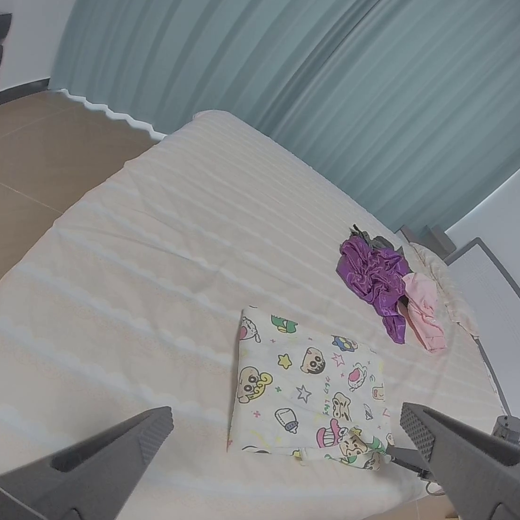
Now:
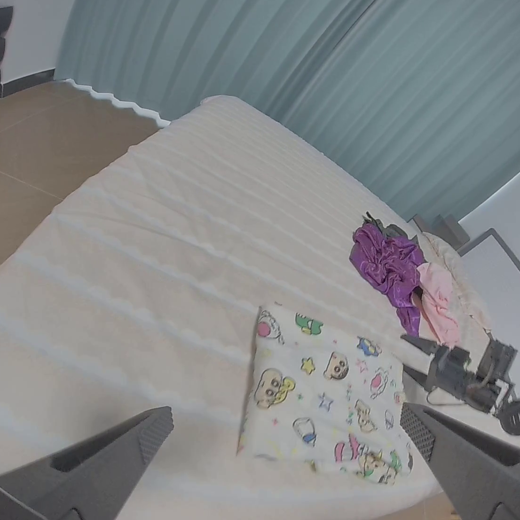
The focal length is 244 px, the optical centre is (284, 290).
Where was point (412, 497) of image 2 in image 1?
[401, 496]
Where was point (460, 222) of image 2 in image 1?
[446, 232]
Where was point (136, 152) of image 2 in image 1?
[131, 168]
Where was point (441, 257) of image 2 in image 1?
[427, 267]
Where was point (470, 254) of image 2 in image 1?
[457, 263]
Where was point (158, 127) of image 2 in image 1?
[152, 140]
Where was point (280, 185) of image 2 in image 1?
[269, 199]
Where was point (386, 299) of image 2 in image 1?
[372, 309]
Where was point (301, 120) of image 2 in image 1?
[291, 132]
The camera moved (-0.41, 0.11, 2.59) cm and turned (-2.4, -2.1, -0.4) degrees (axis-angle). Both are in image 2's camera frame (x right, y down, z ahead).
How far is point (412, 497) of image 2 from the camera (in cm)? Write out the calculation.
Same point in image 1: (401, 496)
Lens distortion: too large to triangulate
Depth ≈ 31.5 cm
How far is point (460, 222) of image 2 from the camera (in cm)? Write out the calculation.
Same point in image 1: (446, 232)
Lens distortion: too large to triangulate
Depth ≈ 182.7 cm
